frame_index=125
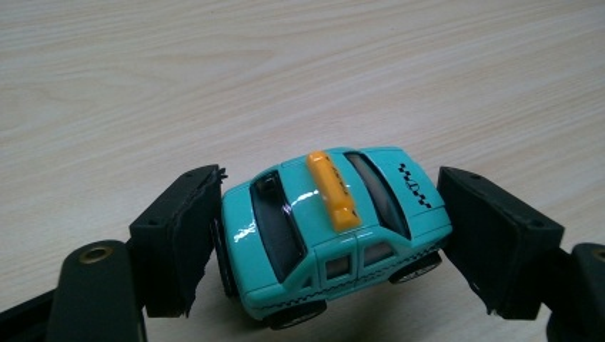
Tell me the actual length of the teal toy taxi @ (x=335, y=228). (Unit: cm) In real life, the teal toy taxi @ (x=335, y=228) is about 5.7 centimeters long.
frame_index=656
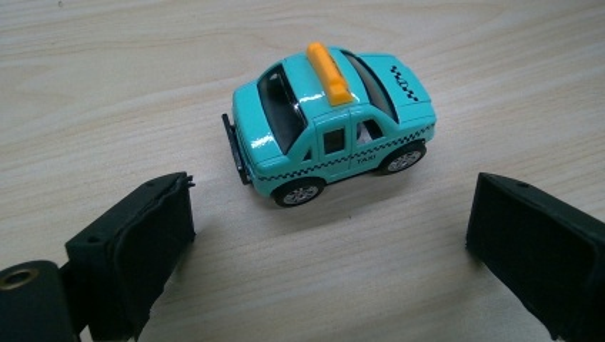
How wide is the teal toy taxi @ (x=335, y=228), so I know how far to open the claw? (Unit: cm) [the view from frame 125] The teal toy taxi @ (x=335, y=228) is roughly 3.4 centimeters across.
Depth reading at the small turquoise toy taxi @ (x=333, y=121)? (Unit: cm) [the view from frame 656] The small turquoise toy taxi @ (x=333, y=121) is at a depth of 8.3 centimeters.
